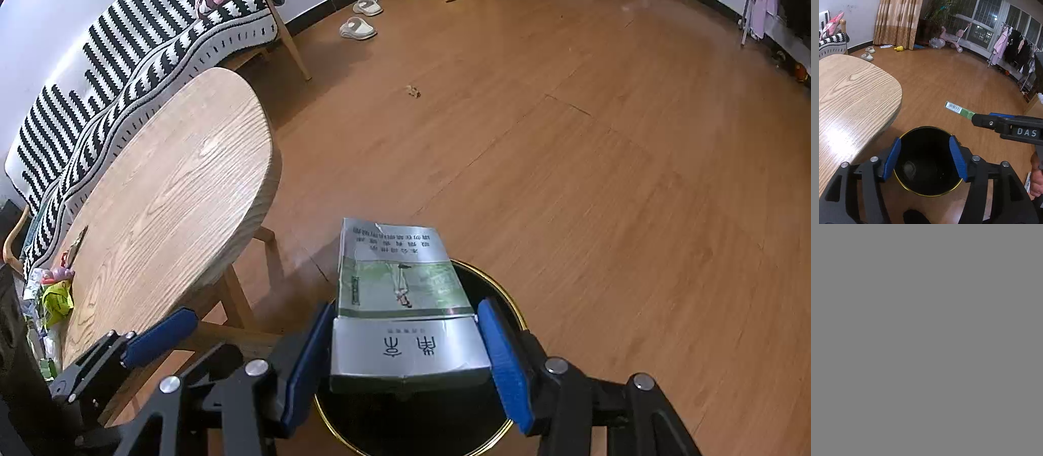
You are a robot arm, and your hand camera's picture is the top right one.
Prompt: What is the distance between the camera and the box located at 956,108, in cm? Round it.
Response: Roughly 18 centimeters

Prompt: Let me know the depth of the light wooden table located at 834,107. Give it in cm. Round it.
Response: Roughly 13 centimeters

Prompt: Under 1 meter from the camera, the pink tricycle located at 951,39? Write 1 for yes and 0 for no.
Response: 0

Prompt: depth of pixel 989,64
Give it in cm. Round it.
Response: Roughly 204 centimeters

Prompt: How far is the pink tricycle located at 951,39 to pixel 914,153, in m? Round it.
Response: Roughly 2.65 meters

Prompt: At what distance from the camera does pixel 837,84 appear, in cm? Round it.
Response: Roughly 16 centimeters

